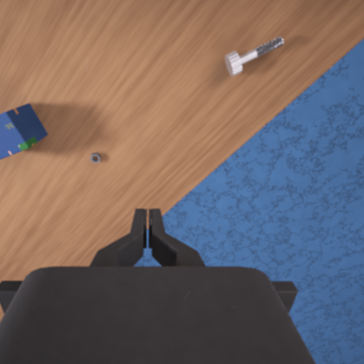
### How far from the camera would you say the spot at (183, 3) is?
24.4 cm.

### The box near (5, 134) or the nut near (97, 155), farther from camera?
The nut.

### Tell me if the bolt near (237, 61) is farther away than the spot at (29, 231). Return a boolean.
False

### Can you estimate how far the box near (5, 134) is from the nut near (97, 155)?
10.7 cm.

